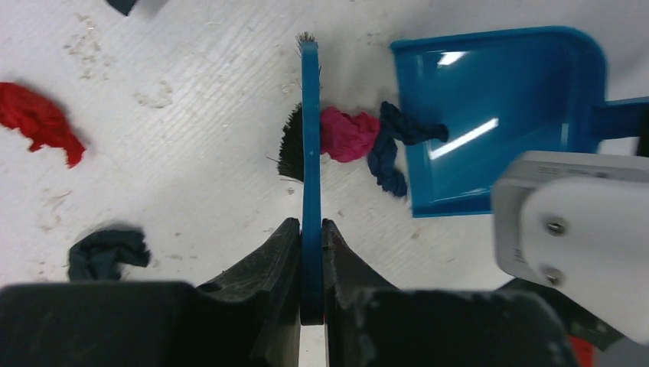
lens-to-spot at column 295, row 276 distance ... 109 millimeters
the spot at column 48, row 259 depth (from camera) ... 255 millimeters
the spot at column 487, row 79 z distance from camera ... 222 millimeters
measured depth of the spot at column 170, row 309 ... 34 millimeters
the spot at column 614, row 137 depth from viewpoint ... 188 millimeters
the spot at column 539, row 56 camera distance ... 210 millimeters
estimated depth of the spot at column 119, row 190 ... 239 millimeters
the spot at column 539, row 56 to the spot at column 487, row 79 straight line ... 33 millimeters
